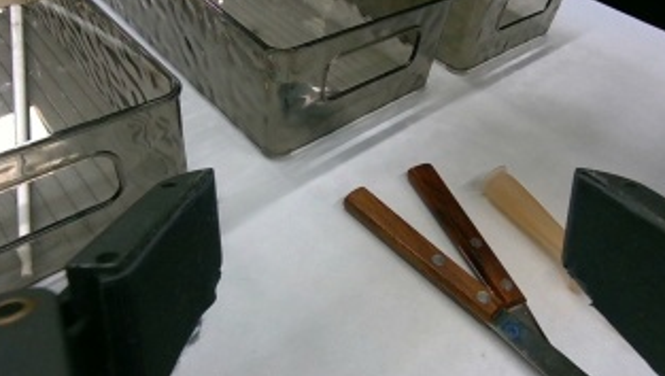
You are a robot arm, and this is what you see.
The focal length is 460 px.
> Of point (239, 351) and point (317, 73), which sits deeper in the scene?
A. point (239, 351) B. point (317, 73)
B
> Determine whether point (449, 234) is located at a distance greater than 11 centimeters from the camera.
A. No B. Yes
B
> Of point (629, 81) and point (324, 355), which lies nearer to the camera?
A. point (324, 355) B. point (629, 81)
A
